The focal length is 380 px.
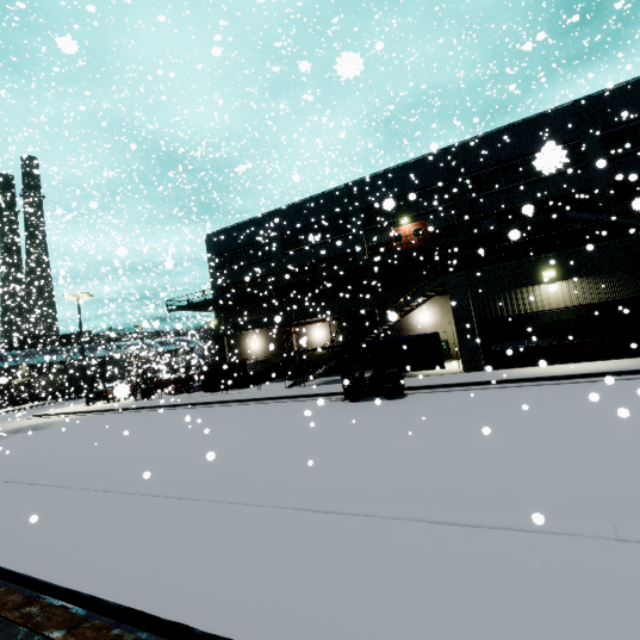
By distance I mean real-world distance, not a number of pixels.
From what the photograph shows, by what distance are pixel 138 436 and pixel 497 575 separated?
16092 mm

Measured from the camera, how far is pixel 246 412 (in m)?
18.6

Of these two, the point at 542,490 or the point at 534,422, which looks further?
the point at 534,422

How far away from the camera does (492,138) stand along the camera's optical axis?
25.4 metres

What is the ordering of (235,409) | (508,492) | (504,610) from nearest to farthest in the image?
(504,610), (508,492), (235,409)

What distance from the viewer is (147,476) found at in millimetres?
8901

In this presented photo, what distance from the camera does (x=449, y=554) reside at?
4514 mm

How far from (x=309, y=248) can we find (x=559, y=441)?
26725 mm

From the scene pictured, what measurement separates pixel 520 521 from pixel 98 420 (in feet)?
86.5

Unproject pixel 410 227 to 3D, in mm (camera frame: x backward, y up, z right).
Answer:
(-28363, 7058, 6828)

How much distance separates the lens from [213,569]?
16.5ft

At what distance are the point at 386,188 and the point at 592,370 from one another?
1977 centimetres

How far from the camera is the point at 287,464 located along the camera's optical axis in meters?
9.72

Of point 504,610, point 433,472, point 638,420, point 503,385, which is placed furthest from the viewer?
point 503,385

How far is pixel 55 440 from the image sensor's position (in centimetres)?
1932

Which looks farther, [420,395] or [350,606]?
[420,395]

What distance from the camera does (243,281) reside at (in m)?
36.5

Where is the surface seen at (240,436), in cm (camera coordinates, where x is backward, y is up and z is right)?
(-1367, -407, -281)

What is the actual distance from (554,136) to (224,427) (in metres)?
26.0

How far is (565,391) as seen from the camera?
506 inches

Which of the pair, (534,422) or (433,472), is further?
(534,422)

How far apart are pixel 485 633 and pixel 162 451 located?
39.9ft

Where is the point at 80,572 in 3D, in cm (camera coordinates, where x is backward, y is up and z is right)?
(-547, -347, -330)
